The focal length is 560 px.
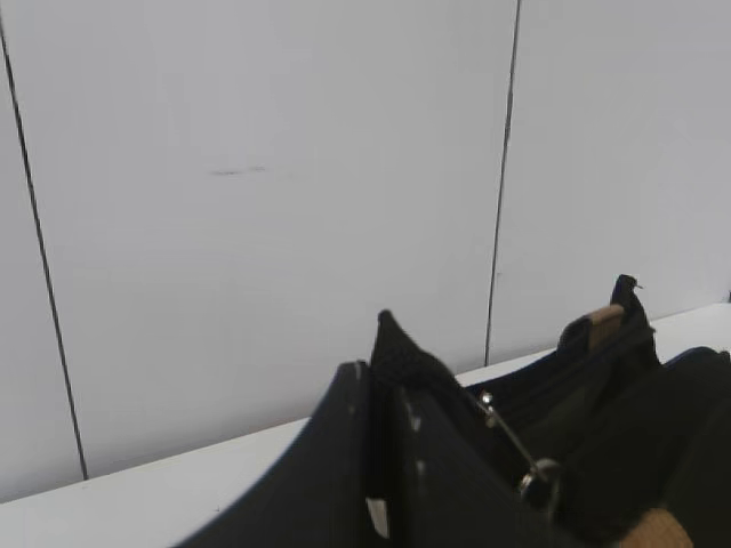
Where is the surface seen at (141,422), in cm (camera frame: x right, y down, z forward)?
(-18.6, 14.0, 47.0)

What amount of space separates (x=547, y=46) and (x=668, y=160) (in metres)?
0.225

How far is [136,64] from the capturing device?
0.379 m

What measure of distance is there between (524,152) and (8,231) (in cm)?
43.1

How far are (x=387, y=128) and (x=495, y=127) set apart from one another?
11.0 cm

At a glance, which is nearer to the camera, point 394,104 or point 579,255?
point 394,104

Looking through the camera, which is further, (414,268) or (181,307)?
(414,268)

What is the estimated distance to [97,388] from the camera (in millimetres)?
445

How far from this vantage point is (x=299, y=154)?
0.449 metres

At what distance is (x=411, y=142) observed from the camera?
48.7cm

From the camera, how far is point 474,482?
0.075 metres

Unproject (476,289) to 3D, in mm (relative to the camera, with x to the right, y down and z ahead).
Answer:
(115, 35, 579)

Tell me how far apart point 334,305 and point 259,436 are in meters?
0.130

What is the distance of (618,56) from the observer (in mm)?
545

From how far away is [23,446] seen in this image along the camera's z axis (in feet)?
1.423

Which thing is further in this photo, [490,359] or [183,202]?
[490,359]

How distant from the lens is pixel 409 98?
0.471 meters

